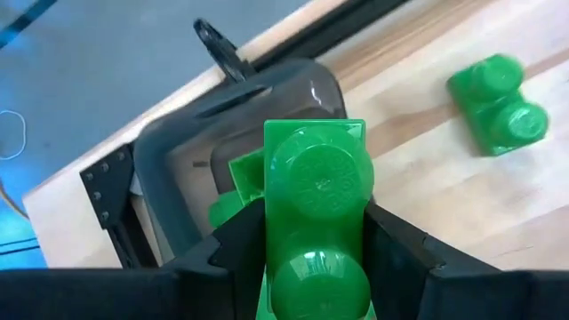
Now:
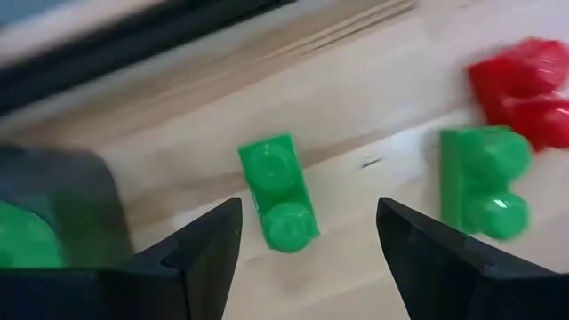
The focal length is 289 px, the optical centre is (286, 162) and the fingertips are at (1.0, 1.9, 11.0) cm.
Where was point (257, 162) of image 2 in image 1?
[490, 68]
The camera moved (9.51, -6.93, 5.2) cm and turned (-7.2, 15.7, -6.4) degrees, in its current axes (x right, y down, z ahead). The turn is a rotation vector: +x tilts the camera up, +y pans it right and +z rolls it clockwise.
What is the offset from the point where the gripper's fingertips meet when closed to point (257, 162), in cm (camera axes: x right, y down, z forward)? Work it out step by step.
Same point in image 1: (490, 68)
Lens distortion: small
Corrected for the turn = (490, 68) rotated by (7.2, -15.7, 6.4) degrees = (404, 60)
Parallax in x = 404 - 257 = 147 px
Pixels from centre = 404 - 286 = 118 px
Depth = (focal length * move right - pixels from centre * move ahead) / parallax = (289 * 9.51 - 118 * 5.2) / 147 = (2748.39 - 613.6) / 147 = 2134.79 / 147 = 14.5 cm
Right of the camera = (x - centre x) * depth / focal length = (257 - 286) * 14.5 / 289 = -1.5 cm
Down from the camera = (y - centre y) * depth / focal length = (162 - 162) * 14.5 / 289 = 0.0 cm
Offset = (right, down, depth) - fingertips = (-1.5, 0.0, 14.5) - (1.0, 1.9, 11.0) = (-2.5, -1.9, 3.5) cm
Is that point where the fingertips would close? no
